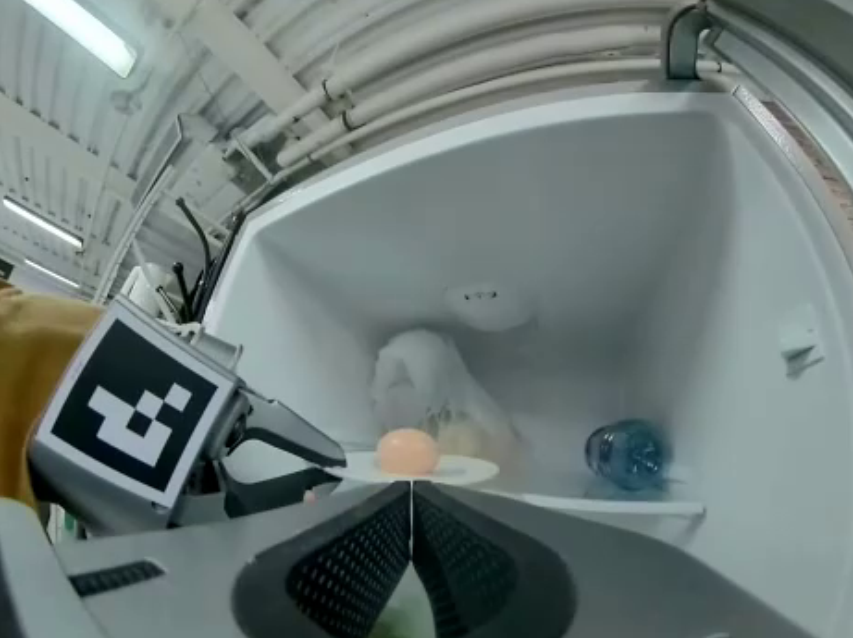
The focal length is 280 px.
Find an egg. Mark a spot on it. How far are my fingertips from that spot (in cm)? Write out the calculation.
Where the fingertips would meet: pixel (394, 480), depth ≈ 10.7 cm
Egg: pixel (409, 450), depth ≈ 22.6 cm
Ahead = object depth − fingertip depth = 22.6 − 10.7 = 11.9 cm
Right of the fingertips ≈ 0.5 cm
Down from the fingertips ≈ 3.2 cm
Total distance = √(ahead² + right² + down²) = √(11.9² + 0.5² + 3.2²) = 12.3 cm
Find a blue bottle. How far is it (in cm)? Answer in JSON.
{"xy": [628, 453], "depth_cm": 23.1}
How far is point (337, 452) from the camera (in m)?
0.200
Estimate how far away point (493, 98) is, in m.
0.914
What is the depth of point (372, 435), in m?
0.459
